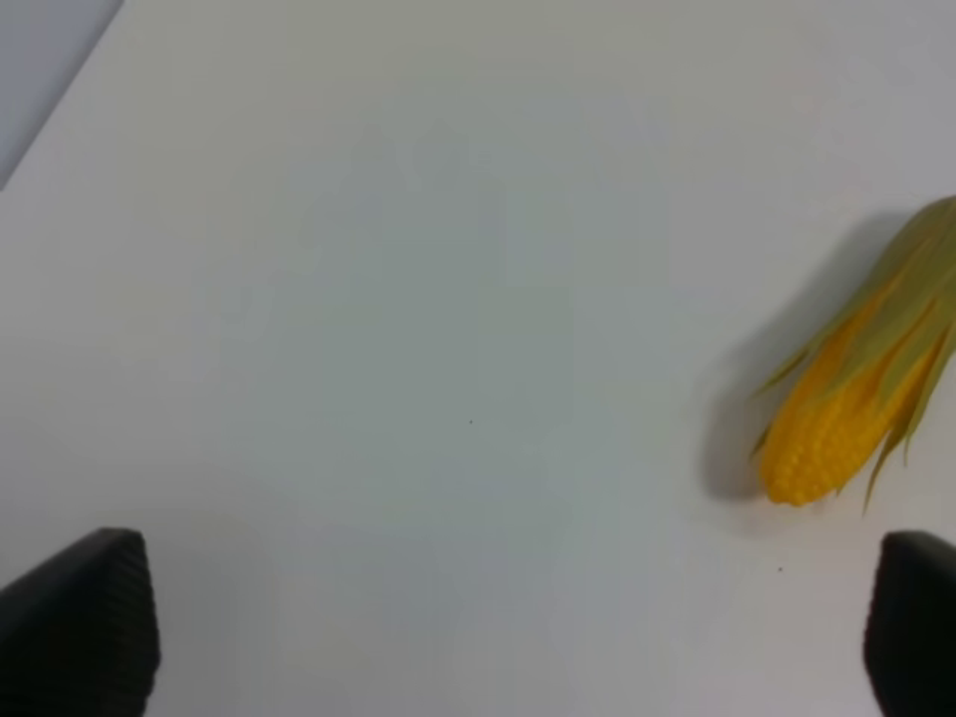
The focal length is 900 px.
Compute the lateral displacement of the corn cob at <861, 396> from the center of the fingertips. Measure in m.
Looks like 0.153m to the right.

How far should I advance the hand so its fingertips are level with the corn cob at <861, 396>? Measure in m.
About 0.240m along the axis.

